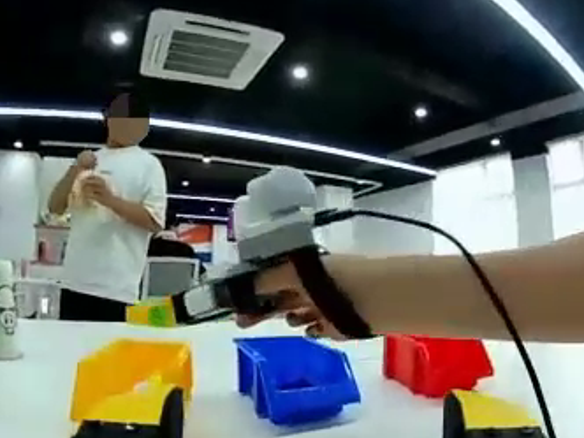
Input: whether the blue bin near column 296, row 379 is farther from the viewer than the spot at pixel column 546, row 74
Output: no
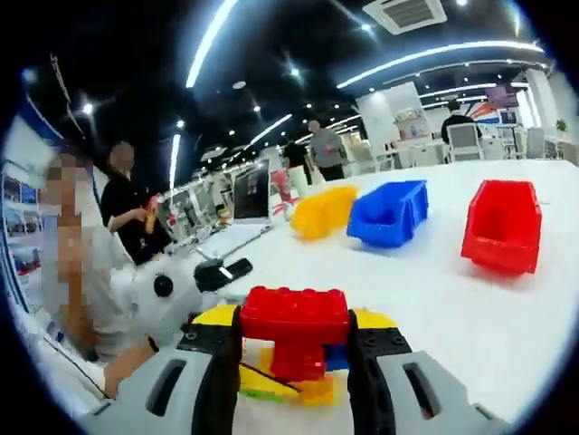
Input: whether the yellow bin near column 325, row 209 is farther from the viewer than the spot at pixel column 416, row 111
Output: no
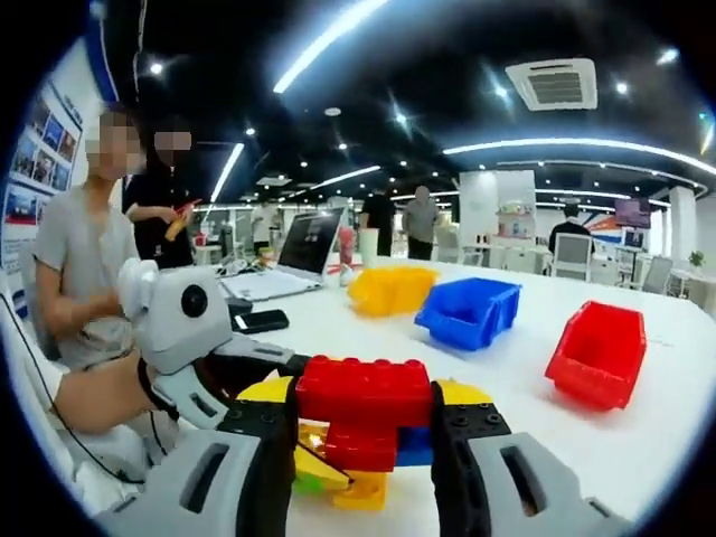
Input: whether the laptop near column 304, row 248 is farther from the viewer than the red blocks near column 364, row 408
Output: yes
